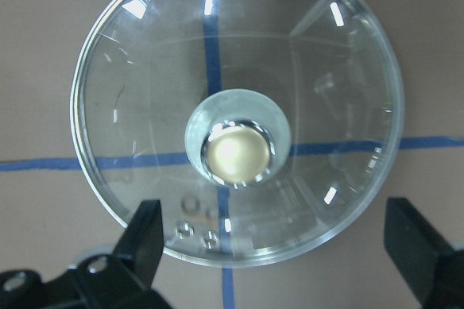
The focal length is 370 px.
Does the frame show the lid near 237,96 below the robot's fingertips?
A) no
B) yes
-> A
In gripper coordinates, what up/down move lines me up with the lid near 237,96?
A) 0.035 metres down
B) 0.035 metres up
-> B
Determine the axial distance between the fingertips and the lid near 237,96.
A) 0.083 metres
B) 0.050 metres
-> A
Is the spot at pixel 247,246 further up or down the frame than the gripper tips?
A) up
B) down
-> B
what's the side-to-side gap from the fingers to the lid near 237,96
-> 0.019 metres left
